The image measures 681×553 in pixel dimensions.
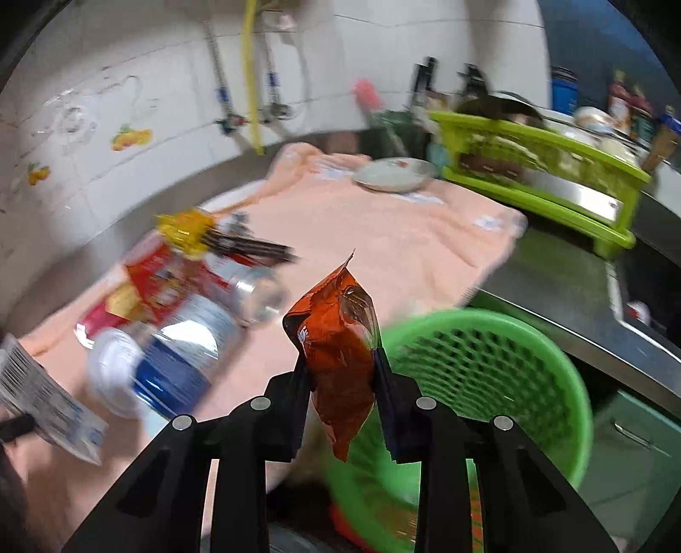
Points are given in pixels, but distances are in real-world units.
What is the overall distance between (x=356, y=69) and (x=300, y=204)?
1.400ft

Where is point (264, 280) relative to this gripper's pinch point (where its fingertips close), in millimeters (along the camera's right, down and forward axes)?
(-73, -45, 115)

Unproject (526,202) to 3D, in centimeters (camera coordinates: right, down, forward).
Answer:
(30.8, -14.3, 33.3)

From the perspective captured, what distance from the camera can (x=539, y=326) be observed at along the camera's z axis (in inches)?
9.12

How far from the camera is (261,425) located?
0.069 meters

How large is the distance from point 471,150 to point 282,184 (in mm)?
449

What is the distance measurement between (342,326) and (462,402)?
14.74 inches

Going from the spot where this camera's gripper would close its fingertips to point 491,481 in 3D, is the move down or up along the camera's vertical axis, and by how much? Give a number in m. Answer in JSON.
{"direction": "down", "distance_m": 0.016}

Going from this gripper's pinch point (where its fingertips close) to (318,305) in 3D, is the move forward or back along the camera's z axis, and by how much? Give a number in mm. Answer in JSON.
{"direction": "back", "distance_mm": 19}

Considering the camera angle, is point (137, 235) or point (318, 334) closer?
point (318, 334)

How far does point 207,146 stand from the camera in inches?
19.83

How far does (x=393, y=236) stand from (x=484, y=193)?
20.6cm

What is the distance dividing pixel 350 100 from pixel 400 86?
0.221 metres

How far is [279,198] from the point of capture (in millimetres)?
559

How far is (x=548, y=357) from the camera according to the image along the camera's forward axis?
8.44 inches

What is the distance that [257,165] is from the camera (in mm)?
602

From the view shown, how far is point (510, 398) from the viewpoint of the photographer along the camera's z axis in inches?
11.07

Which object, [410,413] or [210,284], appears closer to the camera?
[410,413]

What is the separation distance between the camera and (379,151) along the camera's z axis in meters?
0.637

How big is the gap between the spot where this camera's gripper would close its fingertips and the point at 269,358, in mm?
127

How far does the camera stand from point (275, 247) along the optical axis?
1.019ft

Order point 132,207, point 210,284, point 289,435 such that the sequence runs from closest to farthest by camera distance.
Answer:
point 289,435 → point 210,284 → point 132,207

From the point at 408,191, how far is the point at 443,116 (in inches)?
6.95

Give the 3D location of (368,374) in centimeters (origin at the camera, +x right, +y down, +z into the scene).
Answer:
(1.2, 3.6, 10.6)

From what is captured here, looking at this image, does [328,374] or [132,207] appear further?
[132,207]

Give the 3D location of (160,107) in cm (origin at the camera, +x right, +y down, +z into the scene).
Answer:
(-39.6, -40.4, 37.1)

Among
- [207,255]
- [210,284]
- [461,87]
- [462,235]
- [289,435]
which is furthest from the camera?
[461,87]
